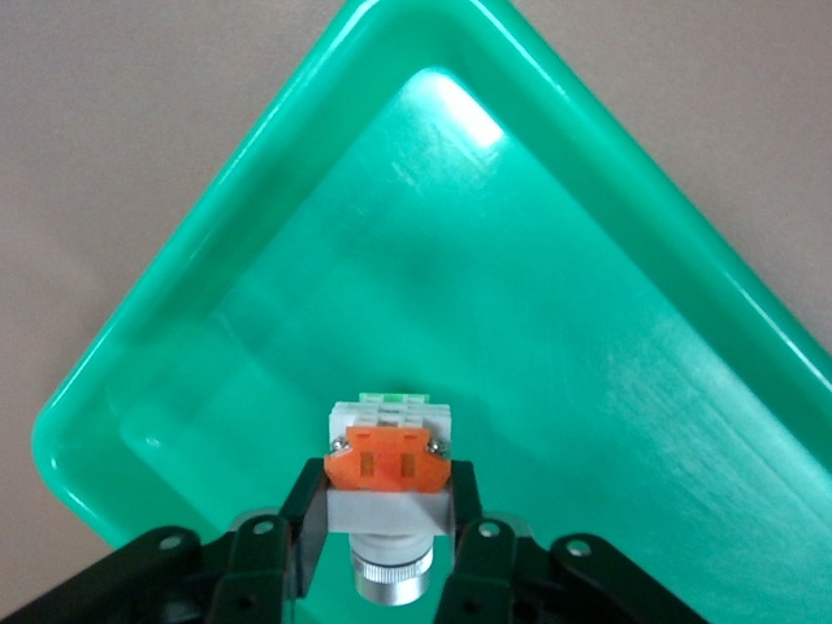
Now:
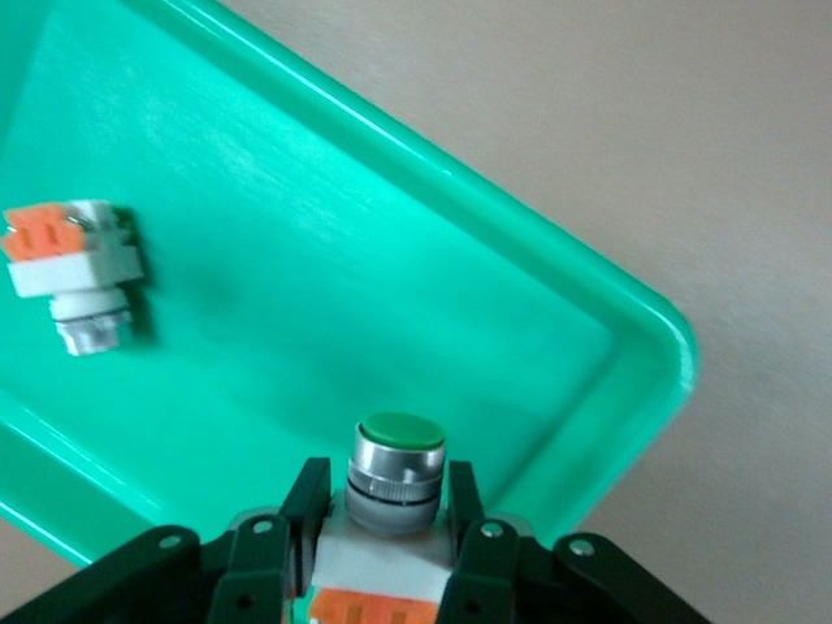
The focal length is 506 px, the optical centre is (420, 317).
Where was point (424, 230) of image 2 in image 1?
[806, 487]
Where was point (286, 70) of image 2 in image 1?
[783, 341]
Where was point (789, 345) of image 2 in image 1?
out of view
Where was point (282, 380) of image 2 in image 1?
hidden
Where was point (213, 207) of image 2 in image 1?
[565, 401]
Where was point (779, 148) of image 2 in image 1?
out of view
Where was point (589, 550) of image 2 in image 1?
on the gripper
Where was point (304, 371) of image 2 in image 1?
hidden
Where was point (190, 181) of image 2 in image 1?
[548, 368]
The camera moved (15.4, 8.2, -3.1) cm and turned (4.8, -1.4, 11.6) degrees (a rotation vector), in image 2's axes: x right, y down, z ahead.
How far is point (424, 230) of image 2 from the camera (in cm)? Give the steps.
Same point in image 1: (806, 487)
Lens distortion: small
Corrected for the turn = (806, 487) rotated by (-4.8, 1.4, -11.6) degrees = (869, 452)
Disparity in x = 869 - 424 = 445 px
Pixels from centre = 869 - 420 = 449 px
Depth = (focal length * move right - pixels from centre * move ahead) / disparity = (506 * 15.4 - 449 * (-3.1)) / 445 = (7792.4 - (-1391.9)) / 445 = 9184.3 / 445 = 20.6 cm
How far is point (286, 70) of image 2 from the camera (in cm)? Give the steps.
Same point in image 1: (783, 341)
Lens distortion: small
Corrected for the turn = (783, 341) rotated by (-4.8, 1.4, -11.6) degrees = (804, 308)
Disparity in x = 804 - 286 = 518 px
Pixels from centre = 804 - 420 = 384 px
Depth = (focal length * move right - pixels from centre * move ahead) / disparity = (506 * 15.4 - 384 * (-3.1)) / 518 = (7792.4 - (-1190.4)) / 518 = 8982.8 / 518 = 17.3 cm
